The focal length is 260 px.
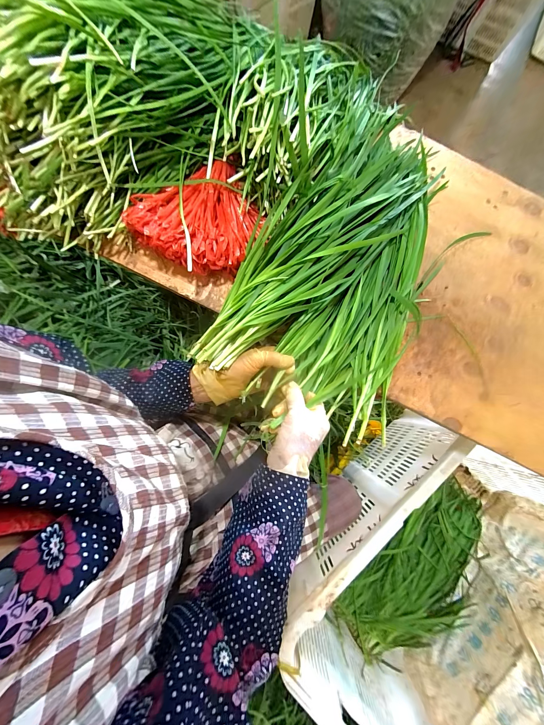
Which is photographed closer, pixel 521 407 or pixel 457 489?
pixel 521 407

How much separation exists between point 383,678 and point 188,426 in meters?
0.82

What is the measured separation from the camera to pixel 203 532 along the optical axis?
1.250ft

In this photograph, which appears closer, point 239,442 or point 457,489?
point 239,442

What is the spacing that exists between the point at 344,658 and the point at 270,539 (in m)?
0.58

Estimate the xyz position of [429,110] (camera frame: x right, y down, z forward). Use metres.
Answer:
(0.752, -1.201, 1.216)

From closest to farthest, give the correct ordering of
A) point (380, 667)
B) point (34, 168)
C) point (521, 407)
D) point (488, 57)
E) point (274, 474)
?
point (274, 474) < point (34, 168) < point (521, 407) < point (380, 667) < point (488, 57)

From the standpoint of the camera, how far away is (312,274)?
0.36 metres

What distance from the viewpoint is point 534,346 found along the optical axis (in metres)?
0.44

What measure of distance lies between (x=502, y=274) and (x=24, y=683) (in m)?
0.69

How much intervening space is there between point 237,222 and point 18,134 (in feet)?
0.88

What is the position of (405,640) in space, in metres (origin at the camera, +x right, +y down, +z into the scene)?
(0.330, 0.687, 0.631)

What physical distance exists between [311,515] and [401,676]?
56.3 centimetres

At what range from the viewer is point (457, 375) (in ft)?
1.38

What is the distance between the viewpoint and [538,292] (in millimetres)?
448

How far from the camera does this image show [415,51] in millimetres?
1046

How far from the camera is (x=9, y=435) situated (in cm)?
15.6

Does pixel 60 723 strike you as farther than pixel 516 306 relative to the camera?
No

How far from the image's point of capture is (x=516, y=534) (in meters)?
0.68

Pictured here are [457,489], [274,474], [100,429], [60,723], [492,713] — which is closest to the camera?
[60,723]

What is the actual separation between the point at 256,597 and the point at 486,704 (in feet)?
2.11

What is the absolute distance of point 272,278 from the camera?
0.35 m

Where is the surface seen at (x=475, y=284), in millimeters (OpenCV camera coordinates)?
(353, -135, 442)
